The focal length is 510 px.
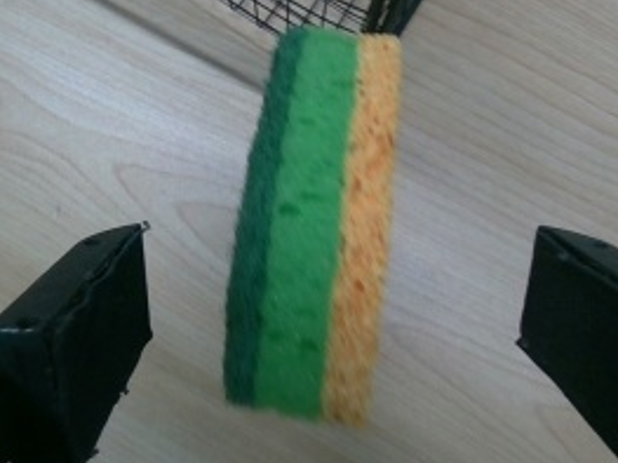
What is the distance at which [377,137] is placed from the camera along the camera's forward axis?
0.091 meters

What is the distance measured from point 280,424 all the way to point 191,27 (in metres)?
0.156

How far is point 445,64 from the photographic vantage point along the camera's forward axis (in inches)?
8.10

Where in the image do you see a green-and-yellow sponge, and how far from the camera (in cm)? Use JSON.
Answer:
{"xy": [318, 222], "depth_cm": 8.6}

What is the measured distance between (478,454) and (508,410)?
0.062ft

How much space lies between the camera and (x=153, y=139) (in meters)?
0.194

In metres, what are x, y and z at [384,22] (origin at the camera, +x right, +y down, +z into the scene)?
(0.030, -0.084, 0.205)

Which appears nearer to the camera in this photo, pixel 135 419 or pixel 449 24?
pixel 135 419

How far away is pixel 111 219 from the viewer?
188 millimetres

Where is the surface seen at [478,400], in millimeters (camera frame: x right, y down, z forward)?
(60, 60, 184)

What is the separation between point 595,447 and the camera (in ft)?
0.601

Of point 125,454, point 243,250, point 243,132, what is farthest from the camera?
point 243,132

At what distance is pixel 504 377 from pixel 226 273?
106 mm

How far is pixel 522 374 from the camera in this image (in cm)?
18.6

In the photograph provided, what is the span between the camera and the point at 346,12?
206mm

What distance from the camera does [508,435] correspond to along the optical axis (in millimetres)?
182

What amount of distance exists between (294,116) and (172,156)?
114 mm

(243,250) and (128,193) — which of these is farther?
(128,193)
